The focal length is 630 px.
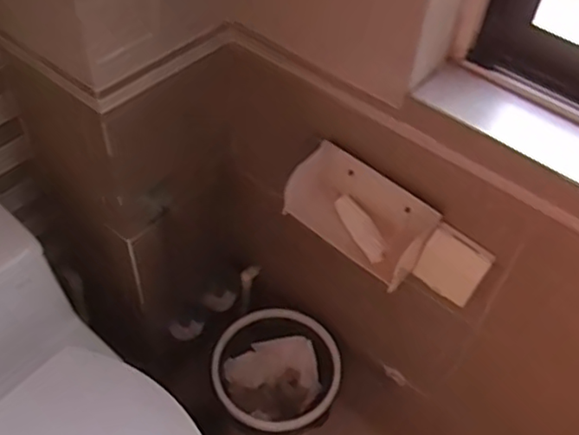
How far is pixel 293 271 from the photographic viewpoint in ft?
4.395

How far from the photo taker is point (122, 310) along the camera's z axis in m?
1.439

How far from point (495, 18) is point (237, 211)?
0.595m

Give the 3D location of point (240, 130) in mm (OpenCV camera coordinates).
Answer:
(-86, -151, 1088)

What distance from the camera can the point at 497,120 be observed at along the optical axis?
33.11 inches

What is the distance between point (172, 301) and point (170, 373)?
0.562 ft

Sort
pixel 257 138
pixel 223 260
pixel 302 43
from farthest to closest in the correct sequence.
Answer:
pixel 223 260
pixel 257 138
pixel 302 43

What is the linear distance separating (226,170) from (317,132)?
0.596ft

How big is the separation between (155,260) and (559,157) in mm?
728

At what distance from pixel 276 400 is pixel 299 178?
548 mm

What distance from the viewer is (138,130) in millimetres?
961

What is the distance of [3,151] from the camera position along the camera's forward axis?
3.537ft

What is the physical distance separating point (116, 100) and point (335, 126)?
42.0 cm

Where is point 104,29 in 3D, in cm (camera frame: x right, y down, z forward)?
(-23.7, -24.1, 80.4)

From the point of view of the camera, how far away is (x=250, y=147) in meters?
1.123

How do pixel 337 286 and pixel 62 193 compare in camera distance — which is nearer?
pixel 62 193

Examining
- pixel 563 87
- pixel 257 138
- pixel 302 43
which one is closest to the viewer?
pixel 563 87

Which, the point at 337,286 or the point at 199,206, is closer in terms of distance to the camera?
the point at 199,206

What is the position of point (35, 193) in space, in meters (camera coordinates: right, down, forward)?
(-0.471, -0.044, 1.167)

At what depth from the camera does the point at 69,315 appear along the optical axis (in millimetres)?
1121

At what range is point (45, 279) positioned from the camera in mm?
1036

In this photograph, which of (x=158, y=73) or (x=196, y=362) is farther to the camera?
(x=196, y=362)

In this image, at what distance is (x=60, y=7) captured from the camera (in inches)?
50.30
